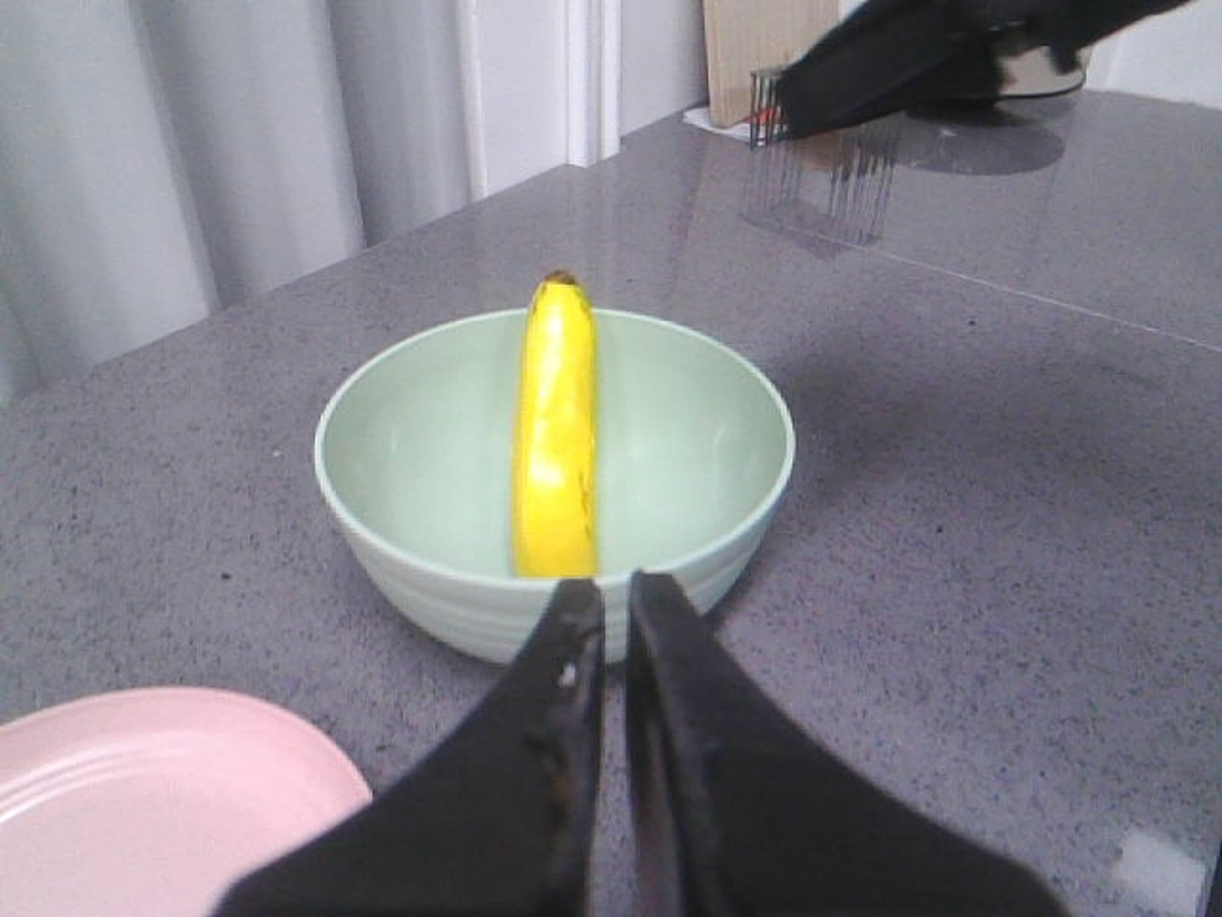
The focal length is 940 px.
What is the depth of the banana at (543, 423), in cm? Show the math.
Actual span ~ 3.7 cm
Endpoints: (515, 424), (593, 423)
Span in the image = sqrt((593 - 515)**2 + (424 - 423)**2) = 78 px
Distance from the camera = focal length * actual span / span in the image = 940 * 3.7 / 78 = 44.6 cm
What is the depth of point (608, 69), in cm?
84.5
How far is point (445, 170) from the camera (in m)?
0.771
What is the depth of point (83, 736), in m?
0.354
